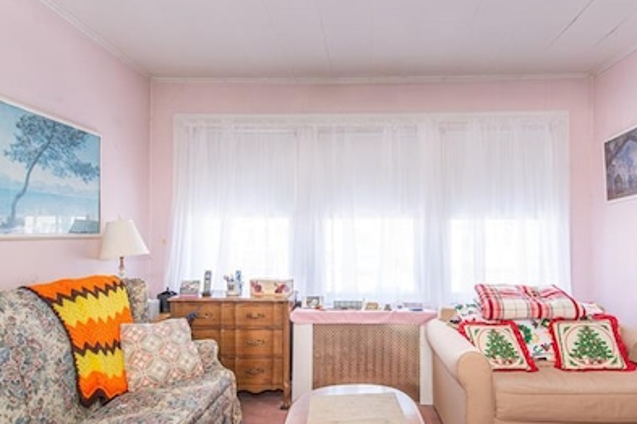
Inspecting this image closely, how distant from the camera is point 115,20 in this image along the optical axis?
298 cm

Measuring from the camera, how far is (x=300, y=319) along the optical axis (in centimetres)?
330

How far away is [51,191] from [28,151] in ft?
0.84

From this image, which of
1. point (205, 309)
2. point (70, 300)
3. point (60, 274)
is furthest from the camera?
point (205, 309)

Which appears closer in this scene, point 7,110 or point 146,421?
point 146,421

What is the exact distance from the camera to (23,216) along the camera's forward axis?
253 centimetres

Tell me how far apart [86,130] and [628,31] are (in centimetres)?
370

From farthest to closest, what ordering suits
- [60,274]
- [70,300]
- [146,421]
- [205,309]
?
[205,309], [60,274], [70,300], [146,421]

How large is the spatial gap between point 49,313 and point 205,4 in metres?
1.90

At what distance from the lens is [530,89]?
11.3 ft

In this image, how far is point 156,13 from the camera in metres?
2.86

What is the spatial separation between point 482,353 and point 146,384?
187 cm

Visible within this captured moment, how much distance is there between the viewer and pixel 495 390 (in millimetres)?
2025

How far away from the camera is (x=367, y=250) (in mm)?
3532

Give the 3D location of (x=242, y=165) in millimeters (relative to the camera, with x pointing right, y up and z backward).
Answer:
(-613, 370, -3761)

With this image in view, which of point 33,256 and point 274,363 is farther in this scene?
point 274,363

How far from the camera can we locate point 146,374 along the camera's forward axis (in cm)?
233

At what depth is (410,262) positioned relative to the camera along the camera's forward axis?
3465 millimetres

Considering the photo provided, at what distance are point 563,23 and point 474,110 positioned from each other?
96 cm

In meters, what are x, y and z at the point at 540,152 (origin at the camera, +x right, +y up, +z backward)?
(1.91, 0.50, -3.38)

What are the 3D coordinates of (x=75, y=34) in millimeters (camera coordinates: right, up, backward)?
(-1520, 1112, -3062)

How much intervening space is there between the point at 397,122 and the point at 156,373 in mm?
2604
